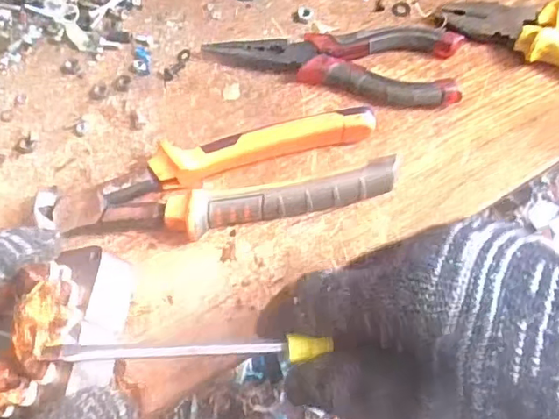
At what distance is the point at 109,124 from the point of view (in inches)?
13.80

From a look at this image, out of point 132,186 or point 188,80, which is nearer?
point 132,186

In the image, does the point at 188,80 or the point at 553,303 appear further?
the point at 188,80

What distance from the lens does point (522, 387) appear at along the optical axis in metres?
0.180

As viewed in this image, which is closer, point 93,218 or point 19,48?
point 93,218

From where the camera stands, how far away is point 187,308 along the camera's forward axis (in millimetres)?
309

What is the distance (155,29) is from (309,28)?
102 mm

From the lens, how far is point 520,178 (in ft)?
1.073

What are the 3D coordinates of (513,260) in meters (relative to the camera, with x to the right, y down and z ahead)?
(0.084, 0.018, 0.204)

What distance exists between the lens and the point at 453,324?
0.614ft

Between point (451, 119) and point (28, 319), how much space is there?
0.832ft

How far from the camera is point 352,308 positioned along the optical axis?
0.681ft

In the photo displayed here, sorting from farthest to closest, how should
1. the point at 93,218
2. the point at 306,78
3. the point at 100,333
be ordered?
the point at 306,78, the point at 93,218, the point at 100,333

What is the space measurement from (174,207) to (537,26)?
24.0cm

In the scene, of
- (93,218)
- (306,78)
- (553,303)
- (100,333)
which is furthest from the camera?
(306,78)

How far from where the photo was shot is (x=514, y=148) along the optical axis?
0.332 m

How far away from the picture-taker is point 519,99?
1.136 feet

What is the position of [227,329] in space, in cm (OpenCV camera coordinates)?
(-2.8, 6.4, 30.6)

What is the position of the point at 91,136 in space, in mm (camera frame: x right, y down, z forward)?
(-115, -45, 348)

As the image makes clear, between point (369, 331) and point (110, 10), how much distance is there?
0.945ft

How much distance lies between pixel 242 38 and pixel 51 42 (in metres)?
0.127

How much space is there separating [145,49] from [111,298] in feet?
0.612

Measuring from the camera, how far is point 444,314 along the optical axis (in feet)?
0.618
